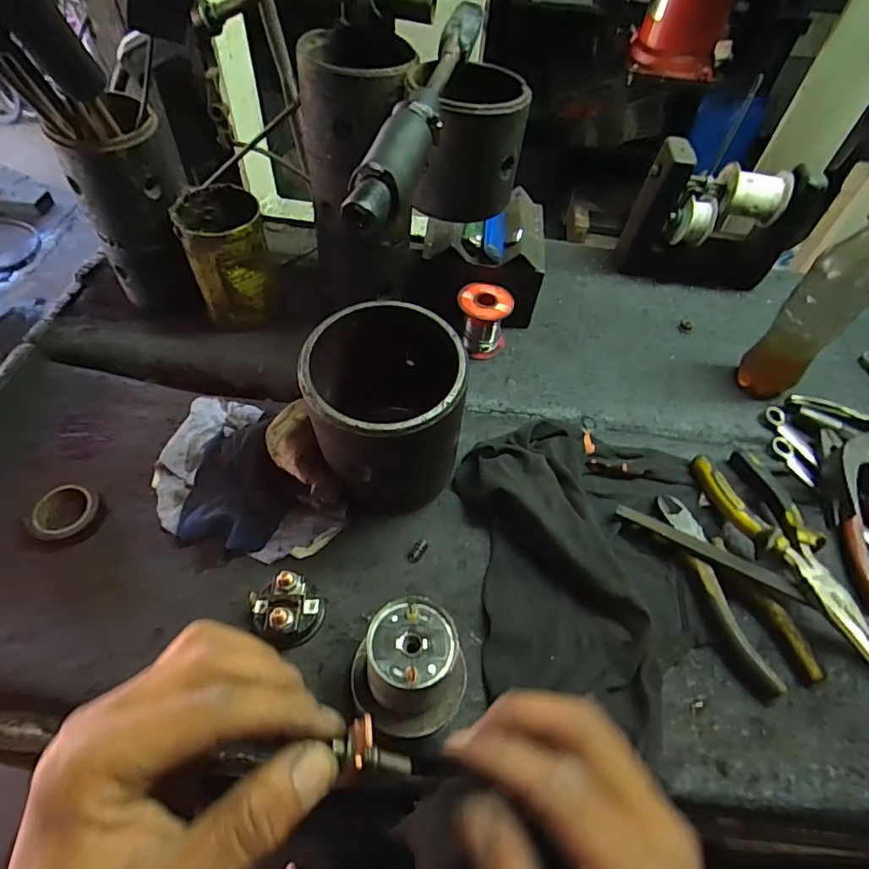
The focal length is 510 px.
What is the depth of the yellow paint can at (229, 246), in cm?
48.5
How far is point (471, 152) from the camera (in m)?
0.34
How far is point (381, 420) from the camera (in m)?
0.33
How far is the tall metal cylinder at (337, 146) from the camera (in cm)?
45.2
